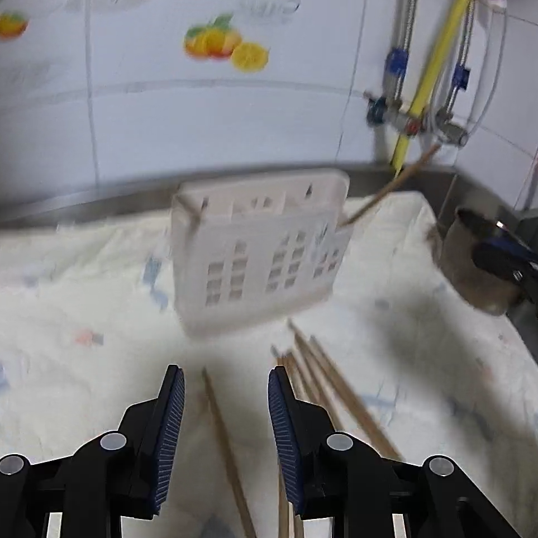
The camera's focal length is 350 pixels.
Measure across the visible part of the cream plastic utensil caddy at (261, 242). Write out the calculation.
Real size: about 15.0 cm
Edge pixels: (254, 176), (270, 318)
Size in pixels = sqrt((270 - 254)^2 + (318 - 176)^2) = 143 px
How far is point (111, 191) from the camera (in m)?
0.355
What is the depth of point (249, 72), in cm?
33.7
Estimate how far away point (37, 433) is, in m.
0.257
